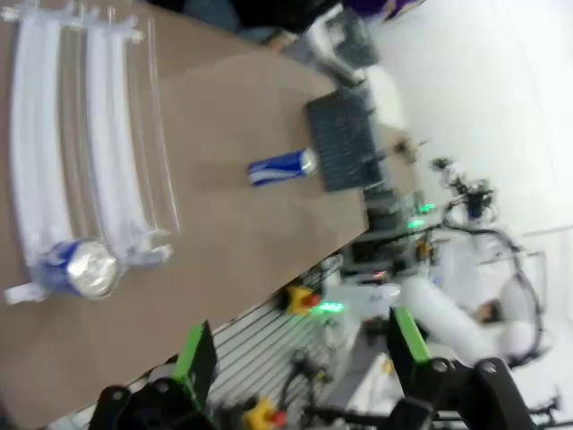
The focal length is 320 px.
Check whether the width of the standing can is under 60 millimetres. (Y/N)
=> Y
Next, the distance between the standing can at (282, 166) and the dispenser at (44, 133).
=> approximately 415 millimetres
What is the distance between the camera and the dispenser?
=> approximately 299 millimetres
